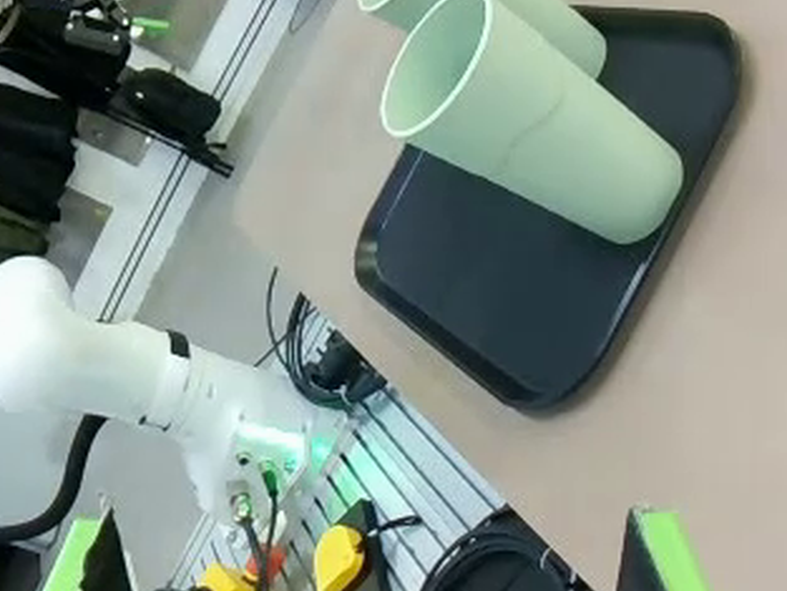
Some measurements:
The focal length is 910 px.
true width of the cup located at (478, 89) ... 7 cm.
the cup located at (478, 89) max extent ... 17 cm.
